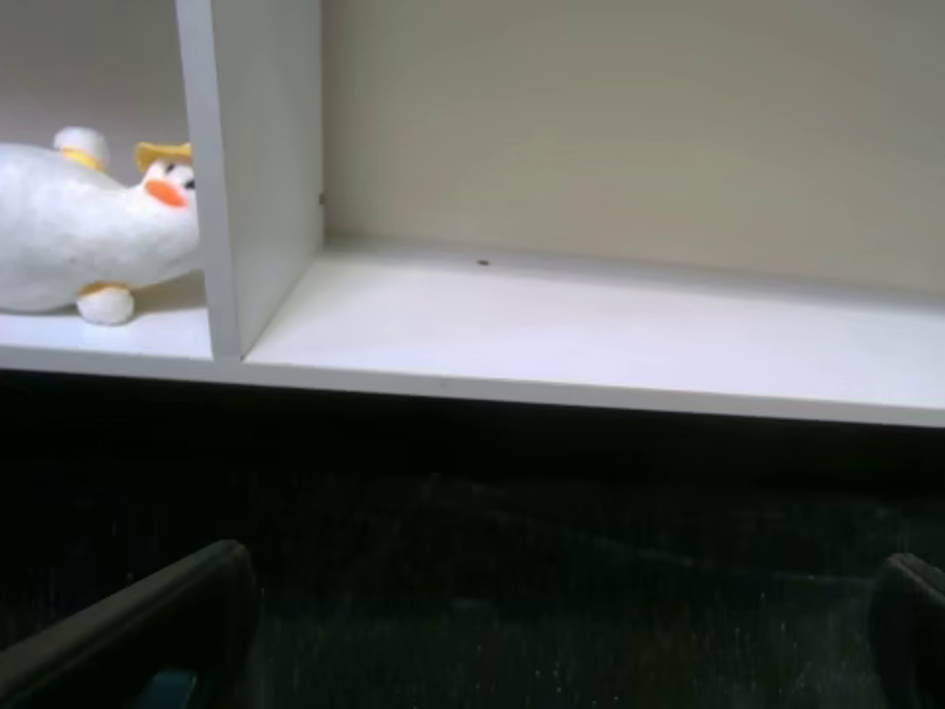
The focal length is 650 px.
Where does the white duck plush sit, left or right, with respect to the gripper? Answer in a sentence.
Compared with the jaws, the white duck plush is off to the left.

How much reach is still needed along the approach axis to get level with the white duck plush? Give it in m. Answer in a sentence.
Looking down the gripper's axis, the fingertips are behind the white duck plush by 0.202 metres.

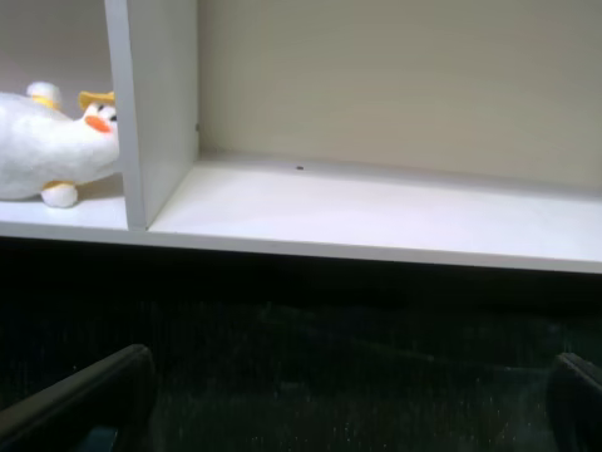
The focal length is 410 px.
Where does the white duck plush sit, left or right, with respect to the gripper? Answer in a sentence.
Compared with the jaws, the white duck plush is off to the left.

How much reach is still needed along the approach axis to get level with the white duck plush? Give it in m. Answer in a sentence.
Looking down the gripper's axis, the fingertips are behind the white duck plush by 0.202 metres.

